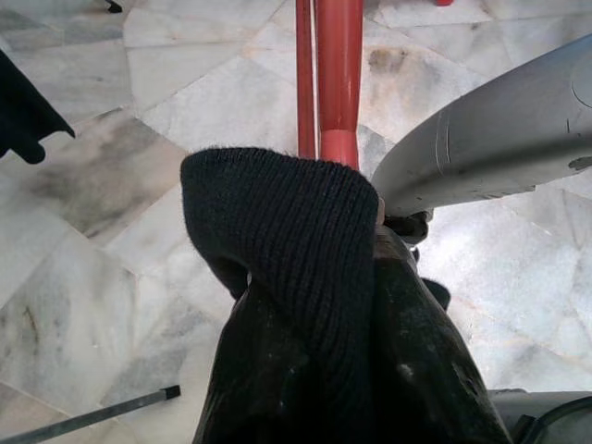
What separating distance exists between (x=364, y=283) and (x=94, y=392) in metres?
0.915

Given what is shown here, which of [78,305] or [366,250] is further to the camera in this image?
[78,305]

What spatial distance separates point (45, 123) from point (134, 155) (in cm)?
21.2

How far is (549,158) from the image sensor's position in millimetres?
264

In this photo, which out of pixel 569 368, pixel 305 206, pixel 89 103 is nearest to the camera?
pixel 305 206

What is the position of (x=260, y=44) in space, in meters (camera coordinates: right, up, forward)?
(-0.107, 0.497, 1.048)

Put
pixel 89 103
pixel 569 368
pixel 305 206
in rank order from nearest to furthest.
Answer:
1. pixel 305 206
2. pixel 569 368
3. pixel 89 103

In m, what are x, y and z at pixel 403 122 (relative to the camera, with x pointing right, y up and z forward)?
(0.272, 0.254, 0.959)

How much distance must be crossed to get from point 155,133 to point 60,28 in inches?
18.93

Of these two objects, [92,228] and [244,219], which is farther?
[92,228]

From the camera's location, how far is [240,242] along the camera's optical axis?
2.46 inches

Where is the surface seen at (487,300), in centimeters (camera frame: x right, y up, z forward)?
(42.7, -17.8, 83.4)

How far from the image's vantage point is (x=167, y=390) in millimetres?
759

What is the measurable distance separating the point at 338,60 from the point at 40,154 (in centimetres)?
85.7

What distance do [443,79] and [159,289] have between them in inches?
35.38

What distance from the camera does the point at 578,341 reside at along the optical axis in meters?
0.801

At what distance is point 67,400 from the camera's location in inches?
30.74

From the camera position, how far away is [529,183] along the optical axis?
297 millimetres

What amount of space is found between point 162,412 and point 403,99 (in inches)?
36.70

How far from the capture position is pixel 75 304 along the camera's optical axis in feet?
2.752

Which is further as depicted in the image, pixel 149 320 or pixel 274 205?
pixel 149 320

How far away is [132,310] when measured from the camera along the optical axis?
82.9 centimetres

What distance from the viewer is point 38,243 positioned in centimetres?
88.4
